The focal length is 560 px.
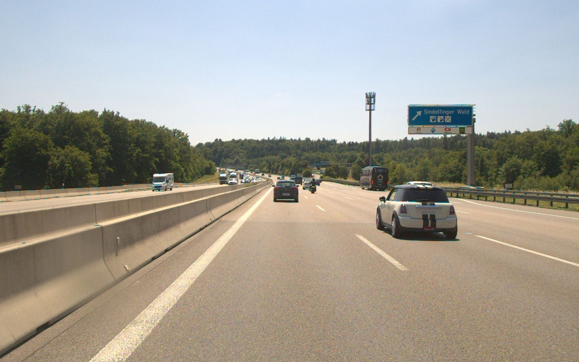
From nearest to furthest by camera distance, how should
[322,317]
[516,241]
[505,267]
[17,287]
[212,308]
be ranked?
[17,287]
[322,317]
[212,308]
[505,267]
[516,241]

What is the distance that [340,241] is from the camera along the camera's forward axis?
46.0 feet

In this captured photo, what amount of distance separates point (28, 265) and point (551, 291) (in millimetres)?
6775

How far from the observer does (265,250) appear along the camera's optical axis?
12.4 meters

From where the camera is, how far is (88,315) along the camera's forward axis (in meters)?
6.37

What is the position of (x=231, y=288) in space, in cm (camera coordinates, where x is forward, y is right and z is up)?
(807, -83, -147)

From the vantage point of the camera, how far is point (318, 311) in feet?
22.1

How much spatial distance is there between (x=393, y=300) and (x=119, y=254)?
13.8 feet

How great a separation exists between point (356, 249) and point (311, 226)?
19.9ft

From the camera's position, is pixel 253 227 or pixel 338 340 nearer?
pixel 338 340

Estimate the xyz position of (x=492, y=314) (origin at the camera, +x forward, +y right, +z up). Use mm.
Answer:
(6533, 2368, -1478)

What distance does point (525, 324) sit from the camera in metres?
6.08

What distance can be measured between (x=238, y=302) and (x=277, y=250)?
527 centimetres

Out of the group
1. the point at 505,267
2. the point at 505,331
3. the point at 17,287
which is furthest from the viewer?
the point at 505,267

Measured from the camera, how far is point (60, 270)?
6.45 meters

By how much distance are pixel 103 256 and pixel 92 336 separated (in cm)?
257

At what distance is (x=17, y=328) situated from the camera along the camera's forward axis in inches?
200

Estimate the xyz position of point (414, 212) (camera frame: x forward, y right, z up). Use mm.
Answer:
(13722, 3066, -745)

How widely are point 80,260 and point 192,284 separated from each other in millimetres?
1776

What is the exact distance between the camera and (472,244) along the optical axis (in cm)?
1386

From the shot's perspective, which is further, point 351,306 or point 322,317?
point 351,306

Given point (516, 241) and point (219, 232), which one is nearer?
point (516, 241)

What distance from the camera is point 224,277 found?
9.01 m
